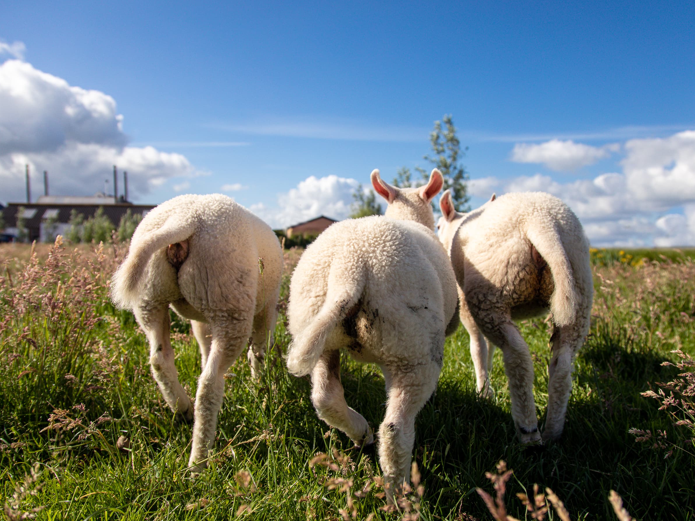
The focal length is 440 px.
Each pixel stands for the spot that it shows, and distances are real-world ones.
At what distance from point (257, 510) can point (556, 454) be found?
5.70 ft

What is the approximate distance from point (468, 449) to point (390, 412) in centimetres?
75

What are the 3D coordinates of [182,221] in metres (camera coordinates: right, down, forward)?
(-0.95, -0.22, 2.58)

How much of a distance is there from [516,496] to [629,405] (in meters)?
1.42

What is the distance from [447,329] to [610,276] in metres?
4.98

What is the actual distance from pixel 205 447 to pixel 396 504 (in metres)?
1.24

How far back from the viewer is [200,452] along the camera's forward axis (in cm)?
251

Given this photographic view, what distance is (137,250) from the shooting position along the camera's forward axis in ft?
7.71

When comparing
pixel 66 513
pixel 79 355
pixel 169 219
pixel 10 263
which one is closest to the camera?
pixel 66 513

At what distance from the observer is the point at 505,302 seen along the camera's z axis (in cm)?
259

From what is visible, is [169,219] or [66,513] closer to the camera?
[66,513]

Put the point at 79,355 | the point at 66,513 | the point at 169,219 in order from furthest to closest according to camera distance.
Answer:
the point at 79,355 → the point at 169,219 → the point at 66,513

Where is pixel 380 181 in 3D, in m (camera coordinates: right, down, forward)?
(0.29, -0.68, 3.78)

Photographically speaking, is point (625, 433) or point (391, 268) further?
point (625, 433)

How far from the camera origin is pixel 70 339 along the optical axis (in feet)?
10.4

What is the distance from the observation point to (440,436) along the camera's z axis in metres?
2.55

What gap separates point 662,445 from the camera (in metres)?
2.11

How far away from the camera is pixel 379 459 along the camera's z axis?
2.22 metres

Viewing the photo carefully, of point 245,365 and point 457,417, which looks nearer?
point 457,417

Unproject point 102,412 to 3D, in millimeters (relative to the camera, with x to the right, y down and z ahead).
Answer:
(-1596, 998, 2944)

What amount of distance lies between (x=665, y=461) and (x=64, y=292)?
407 cm

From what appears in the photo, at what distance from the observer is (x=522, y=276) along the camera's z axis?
2529 millimetres

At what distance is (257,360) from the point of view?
3.27 metres
